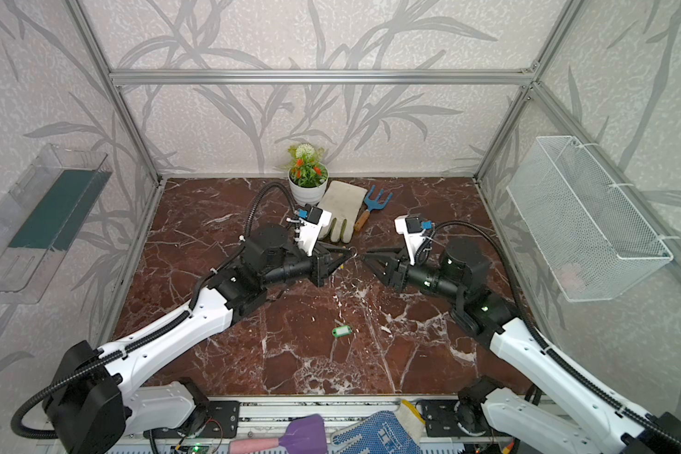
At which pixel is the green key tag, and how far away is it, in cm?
(339, 331), 88.0 cm
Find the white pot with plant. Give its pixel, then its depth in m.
(308, 173), 1.028 m
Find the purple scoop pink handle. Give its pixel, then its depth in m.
(305, 436), 0.726 m
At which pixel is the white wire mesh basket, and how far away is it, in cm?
(584, 250), 79.5 cm
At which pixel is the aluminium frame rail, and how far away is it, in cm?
(117, 75), 95.9 cm
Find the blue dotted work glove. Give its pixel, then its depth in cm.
(393, 438), 72.4 cm
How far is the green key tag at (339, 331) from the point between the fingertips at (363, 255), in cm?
27.4
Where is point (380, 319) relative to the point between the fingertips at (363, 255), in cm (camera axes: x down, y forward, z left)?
19.7, 18.4, -7.5
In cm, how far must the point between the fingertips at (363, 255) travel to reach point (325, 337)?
28.8
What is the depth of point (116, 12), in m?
0.85
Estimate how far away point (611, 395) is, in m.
0.44
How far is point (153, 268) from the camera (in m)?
1.00
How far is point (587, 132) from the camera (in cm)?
82.2
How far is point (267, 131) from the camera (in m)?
1.15
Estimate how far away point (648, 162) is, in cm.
68.3
